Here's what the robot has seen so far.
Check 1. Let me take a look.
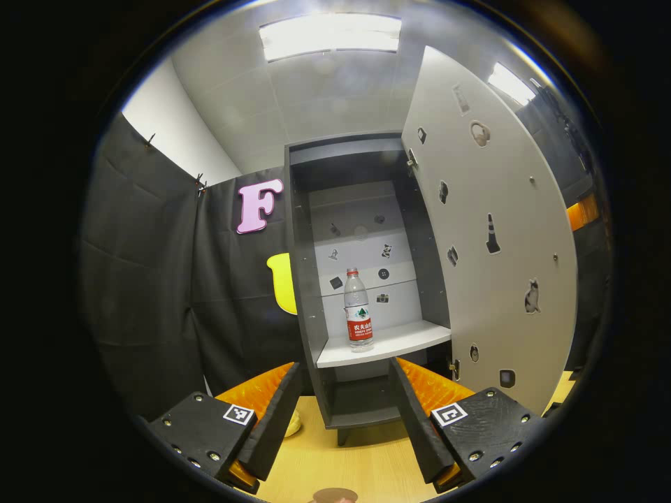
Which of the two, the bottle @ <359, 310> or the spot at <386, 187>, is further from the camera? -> the spot at <386, 187>
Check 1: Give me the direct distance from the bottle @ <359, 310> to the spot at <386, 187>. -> 63 centimeters
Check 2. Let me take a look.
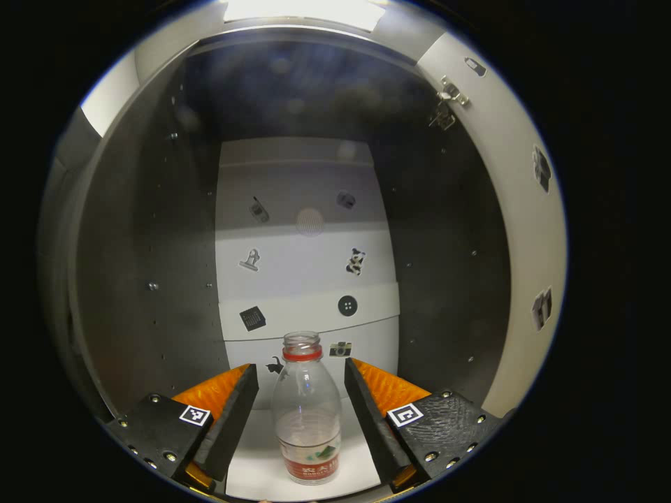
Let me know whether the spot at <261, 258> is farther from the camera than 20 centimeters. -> yes
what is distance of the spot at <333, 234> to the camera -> 43 centimeters
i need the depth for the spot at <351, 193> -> 45 centimeters
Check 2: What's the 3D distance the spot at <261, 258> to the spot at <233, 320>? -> 14 centimeters
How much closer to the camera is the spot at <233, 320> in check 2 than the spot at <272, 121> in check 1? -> 203 centimeters
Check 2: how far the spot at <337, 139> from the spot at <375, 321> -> 46 centimeters
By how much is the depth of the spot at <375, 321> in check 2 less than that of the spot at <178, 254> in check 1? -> 72 centimeters
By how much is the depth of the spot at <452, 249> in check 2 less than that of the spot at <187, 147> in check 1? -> 152 centimeters
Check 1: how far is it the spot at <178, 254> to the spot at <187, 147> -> 164 centimeters
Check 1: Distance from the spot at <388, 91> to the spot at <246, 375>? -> 325 centimeters
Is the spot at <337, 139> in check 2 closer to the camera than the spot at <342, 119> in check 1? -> yes
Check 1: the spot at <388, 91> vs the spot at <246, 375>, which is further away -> the spot at <388, 91>
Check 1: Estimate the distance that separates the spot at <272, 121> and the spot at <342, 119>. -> 91 centimeters
